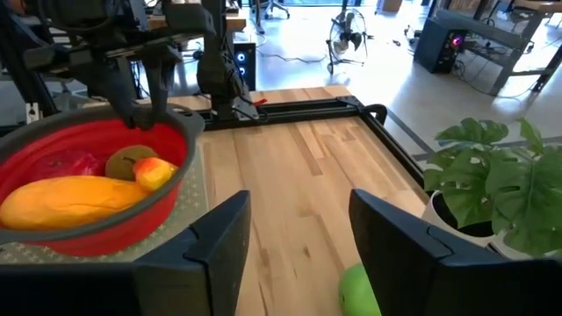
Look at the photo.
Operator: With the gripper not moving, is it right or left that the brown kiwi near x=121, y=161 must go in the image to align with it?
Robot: right
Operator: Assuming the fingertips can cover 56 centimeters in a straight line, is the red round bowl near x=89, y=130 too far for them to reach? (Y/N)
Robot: N
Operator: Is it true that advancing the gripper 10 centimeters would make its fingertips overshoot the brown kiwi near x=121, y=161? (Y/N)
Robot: N
